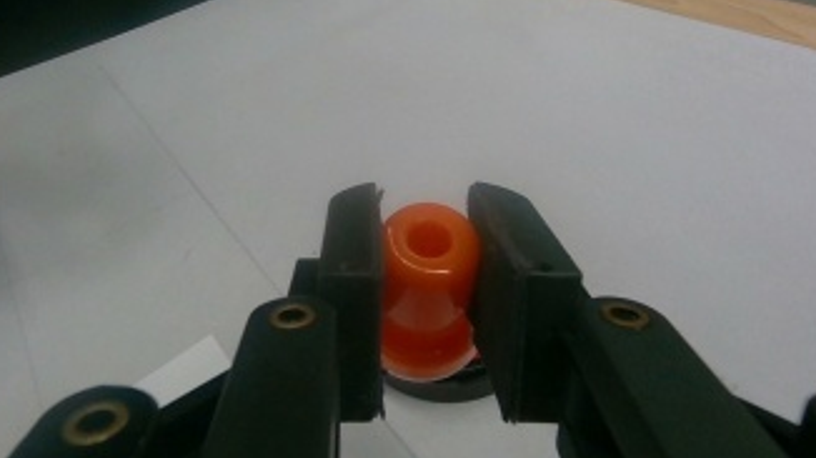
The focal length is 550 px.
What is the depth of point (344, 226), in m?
0.088
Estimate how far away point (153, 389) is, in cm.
19.2
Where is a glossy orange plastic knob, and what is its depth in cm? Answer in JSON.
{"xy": [426, 276], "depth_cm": 8.9}
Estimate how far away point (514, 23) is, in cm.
36.4
